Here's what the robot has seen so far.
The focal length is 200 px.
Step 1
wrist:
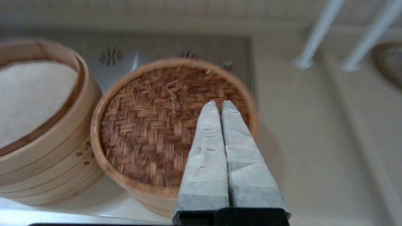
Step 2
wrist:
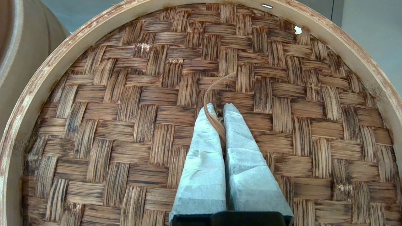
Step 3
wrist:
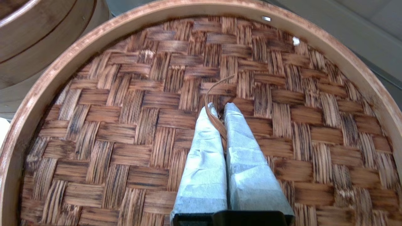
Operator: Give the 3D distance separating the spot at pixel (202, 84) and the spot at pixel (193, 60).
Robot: 1.0 inches
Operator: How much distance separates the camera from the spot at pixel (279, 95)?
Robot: 6.4 inches
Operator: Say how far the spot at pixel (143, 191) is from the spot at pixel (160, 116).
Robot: 2.1 inches
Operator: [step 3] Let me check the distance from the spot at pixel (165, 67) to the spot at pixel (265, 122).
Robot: 3.6 inches
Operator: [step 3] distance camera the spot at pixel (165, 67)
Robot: 6.7 inches
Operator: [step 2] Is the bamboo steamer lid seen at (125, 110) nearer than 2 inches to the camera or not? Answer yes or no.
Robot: No
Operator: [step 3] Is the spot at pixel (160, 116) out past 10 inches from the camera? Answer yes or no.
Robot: No
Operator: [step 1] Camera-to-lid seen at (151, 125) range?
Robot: 12.5 inches
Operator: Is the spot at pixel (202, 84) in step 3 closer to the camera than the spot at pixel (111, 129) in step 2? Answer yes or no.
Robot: No
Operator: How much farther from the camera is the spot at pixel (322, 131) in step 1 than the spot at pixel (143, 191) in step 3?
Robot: 14.0 inches
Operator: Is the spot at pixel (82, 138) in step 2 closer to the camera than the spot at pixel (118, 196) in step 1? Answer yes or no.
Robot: Yes
